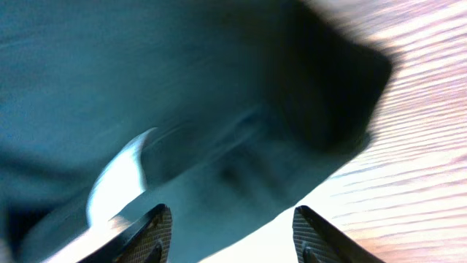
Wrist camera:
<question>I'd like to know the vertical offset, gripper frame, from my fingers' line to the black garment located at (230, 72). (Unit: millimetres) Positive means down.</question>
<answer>-44</answer>
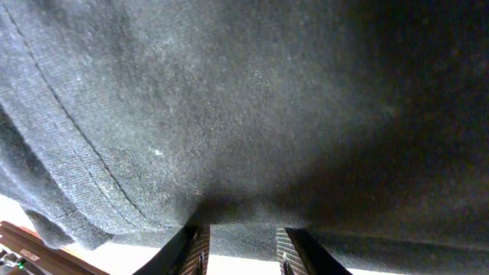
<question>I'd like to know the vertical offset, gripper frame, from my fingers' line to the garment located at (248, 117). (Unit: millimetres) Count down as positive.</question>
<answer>-44</answer>
